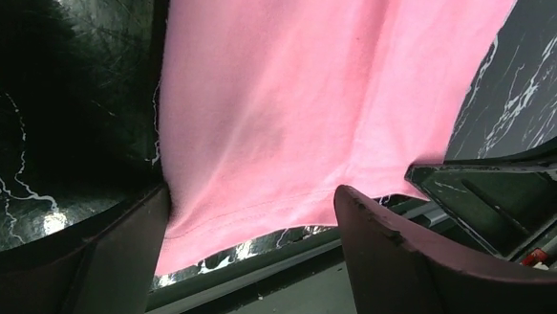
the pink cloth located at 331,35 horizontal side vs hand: right
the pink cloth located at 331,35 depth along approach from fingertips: 55 millimetres
